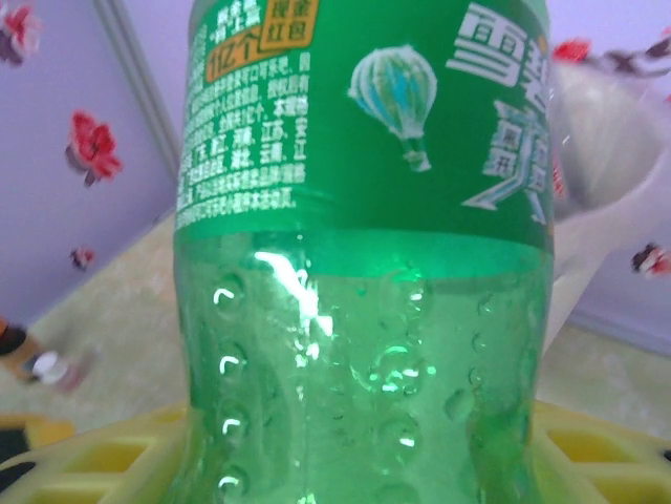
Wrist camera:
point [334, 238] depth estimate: 0.060 m
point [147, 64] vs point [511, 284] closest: point [511, 284]
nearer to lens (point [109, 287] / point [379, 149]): point [379, 149]
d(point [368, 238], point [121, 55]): 0.744 m
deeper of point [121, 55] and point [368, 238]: point [121, 55]
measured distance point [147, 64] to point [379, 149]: 0.739 m
